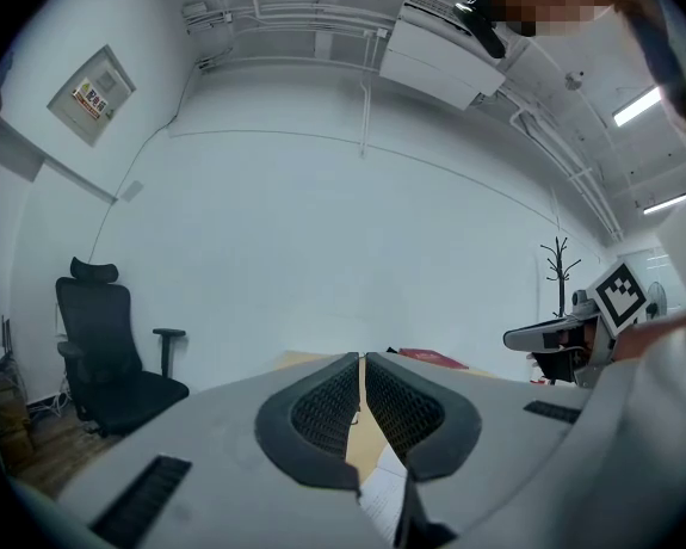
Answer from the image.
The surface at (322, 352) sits 92.3 cm from the camera.
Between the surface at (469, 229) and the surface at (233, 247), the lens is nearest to the surface at (233, 247).
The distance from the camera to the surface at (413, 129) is 115.7 cm.
